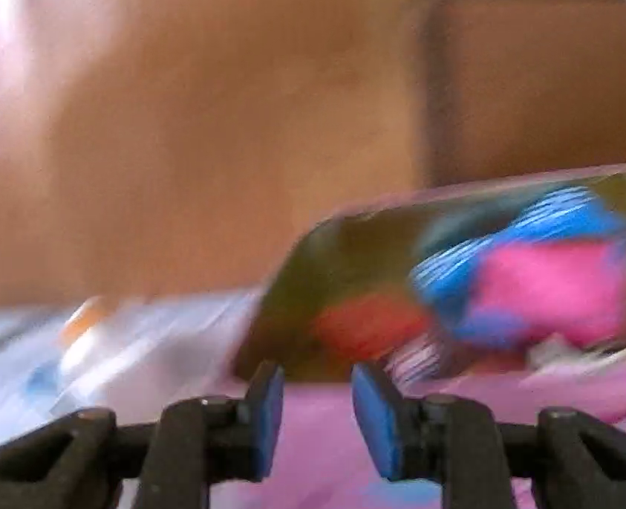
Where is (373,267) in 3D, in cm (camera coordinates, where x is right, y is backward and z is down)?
(5.2, -47.3, 1.1)

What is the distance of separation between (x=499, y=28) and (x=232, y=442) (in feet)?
1.387

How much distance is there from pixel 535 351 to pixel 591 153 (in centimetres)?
24.9

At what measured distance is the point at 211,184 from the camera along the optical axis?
49.3 centimetres

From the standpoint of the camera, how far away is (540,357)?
0.271 meters

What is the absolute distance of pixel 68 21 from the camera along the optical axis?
1.437 ft

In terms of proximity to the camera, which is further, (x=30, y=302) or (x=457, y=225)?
(x=30, y=302)

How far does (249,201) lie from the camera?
499mm

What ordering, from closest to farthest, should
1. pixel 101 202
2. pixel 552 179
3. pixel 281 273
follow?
pixel 281 273 < pixel 552 179 < pixel 101 202

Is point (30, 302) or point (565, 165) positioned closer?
point (565, 165)

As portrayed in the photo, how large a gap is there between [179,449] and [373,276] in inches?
15.76

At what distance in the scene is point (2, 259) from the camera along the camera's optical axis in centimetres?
53.1

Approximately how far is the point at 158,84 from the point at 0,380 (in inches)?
11.31

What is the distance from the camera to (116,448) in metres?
0.085

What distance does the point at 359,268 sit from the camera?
47.4 centimetres

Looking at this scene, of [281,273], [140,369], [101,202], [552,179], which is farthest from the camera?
[101,202]

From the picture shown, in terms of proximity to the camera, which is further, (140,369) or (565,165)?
(565,165)

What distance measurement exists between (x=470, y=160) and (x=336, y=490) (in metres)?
0.335

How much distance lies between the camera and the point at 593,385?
0.534 ft

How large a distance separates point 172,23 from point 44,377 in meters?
0.312

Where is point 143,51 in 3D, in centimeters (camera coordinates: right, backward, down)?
(-14.8, -44.4, -17.6)

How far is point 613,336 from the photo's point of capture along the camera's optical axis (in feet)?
0.914

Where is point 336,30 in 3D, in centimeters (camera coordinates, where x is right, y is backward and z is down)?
(1.9, -43.5, -18.6)
